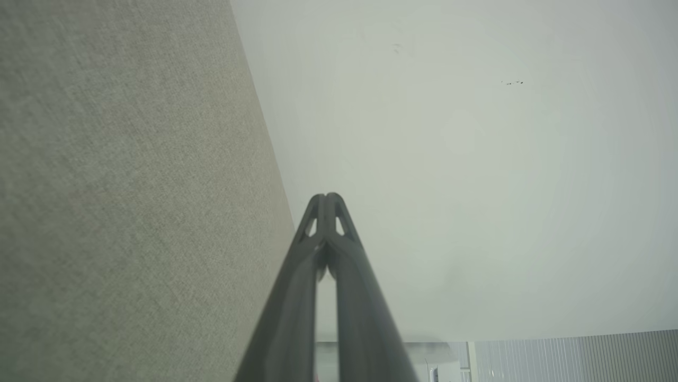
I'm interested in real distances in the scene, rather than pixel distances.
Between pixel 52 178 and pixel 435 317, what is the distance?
3.833ft

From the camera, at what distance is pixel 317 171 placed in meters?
0.71

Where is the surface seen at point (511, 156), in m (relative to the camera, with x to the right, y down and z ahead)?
(0.451, -0.064, 0.668)

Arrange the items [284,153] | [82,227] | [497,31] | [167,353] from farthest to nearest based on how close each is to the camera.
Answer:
[284,153]
[497,31]
[167,353]
[82,227]

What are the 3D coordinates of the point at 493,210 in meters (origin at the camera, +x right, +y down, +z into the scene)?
(0.461, 0.087, 0.764)

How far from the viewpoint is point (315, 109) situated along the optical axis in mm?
612

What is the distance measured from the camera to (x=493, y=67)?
55.4 centimetres

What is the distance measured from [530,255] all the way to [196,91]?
105.2 cm

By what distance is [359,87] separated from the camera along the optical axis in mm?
582

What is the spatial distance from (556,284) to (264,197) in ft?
3.42

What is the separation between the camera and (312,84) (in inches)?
22.88

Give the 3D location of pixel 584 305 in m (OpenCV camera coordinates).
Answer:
(0.881, 0.445, 0.881)

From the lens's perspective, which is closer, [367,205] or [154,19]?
[154,19]

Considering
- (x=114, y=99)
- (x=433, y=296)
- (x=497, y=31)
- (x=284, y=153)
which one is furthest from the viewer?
(x=433, y=296)

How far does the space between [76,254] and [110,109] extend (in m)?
0.08

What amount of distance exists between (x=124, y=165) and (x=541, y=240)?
1.05 m

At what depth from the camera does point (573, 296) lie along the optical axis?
0.88 meters

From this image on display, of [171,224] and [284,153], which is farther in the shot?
[284,153]

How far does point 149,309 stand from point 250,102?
0.27 meters

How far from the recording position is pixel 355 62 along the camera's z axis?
55.5cm

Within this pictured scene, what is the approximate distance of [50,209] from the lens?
116mm

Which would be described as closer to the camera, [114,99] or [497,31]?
[114,99]

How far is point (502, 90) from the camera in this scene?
57.9cm
